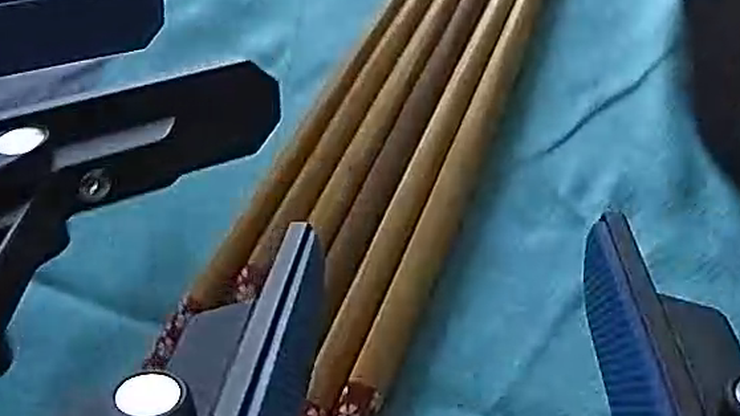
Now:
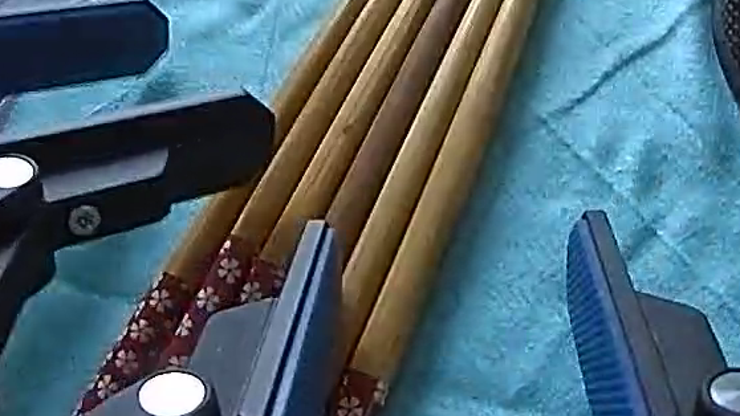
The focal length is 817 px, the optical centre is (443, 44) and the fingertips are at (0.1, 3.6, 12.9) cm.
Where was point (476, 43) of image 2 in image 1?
[468, 88]
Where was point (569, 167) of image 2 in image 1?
[547, 203]
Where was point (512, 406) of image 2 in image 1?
[491, 413]
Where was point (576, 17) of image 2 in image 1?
[558, 67]
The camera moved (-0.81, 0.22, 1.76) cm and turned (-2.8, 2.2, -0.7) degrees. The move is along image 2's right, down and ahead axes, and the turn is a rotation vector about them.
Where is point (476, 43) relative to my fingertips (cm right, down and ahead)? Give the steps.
In image 1: (468, 88)
Lens distortion: small
Without the rotation = (468, 88) rotated by (2.8, -2.2, 0.7) degrees = (436, 48)
Disparity in x = 436 − 476 = -40 px
Pixels from centre = 436 − 443 = -7 px
Depth = (focal length × move right − pixels from centre × move ahead) ÷ disparity = (817 × (-0.81) − (-7) × 1.76) ÷ (-40) = (-661.77 − (-12.32)) ÷ (-40) = -649.45 ÷ (-40) = 16.2 cm
Right of the camera = (x − centre x) × depth ÷ focal length = (476 − 443) × 16.2 ÷ 817 = 0.7 cm
Down from the camera = (y − centre y) × depth ÷ focal length = (43 − 44) × 16.2 ÷ 817 = 0.0 cm
Offset = (right, down, depth) − fingertips = (0.7, 0.0, 16.2) − (0.1, 3.6, 12.9) = (0.6, -3.6, 3.3) cm
Between the fingers? no
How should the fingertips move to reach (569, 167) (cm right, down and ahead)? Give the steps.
In image 1: (547, 203)
Lens distortion: small
Without the rotation = (547, 203) rotated by (2.8, -2.2, 0.7) degrees = (513, 162)
Disparity in x = 513 − 569 = -56 px
Pixels from centre = 513 − 443 = 70 px
Depth = (focal length × move right − pixels from centre × move ahead) ÷ disparity = (817 × (-0.81) − 70 × 1.76) ÷ (-56) = (-661.77 − 123.2) ÷ (-56) = -784.97 ÷ (-56) = 14.0 cm
Right of the camera = (x − centre x) × depth ÷ focal length = (569 − 443) × 14.0 ÷ 817 = 2.2 cm
Down from the camera = (y − centre y) × depth ÷ focal length = (167 − 44) × 14.0 ÷ 817 = 2.1 cm
Offset = (right, down, depth) − fingertips = (2.2, 2.1, 14.0) − (0.1, 3.6, 12.9) = (2.1, -1.5, 1.1) cm
Between the fingers? maybe
